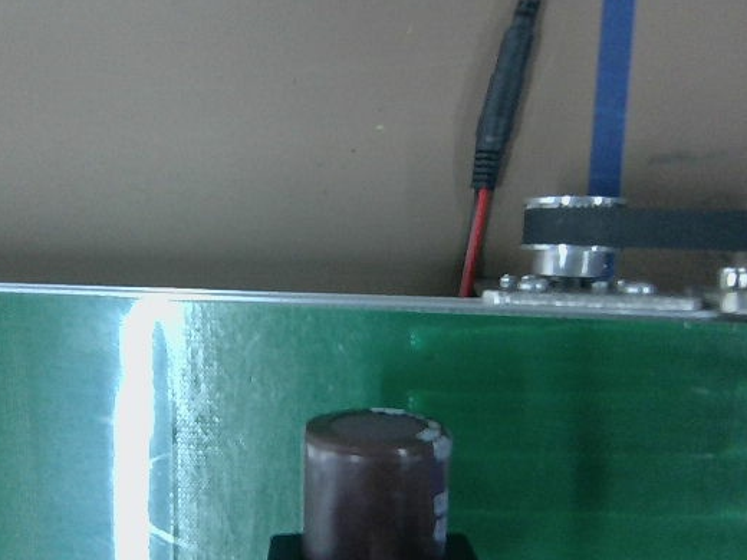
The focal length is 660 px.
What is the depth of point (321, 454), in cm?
13.1
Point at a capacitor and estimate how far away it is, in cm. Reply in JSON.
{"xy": [377, 463], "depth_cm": 12.5}
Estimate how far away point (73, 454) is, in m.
0.187
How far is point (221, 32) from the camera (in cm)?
22.9
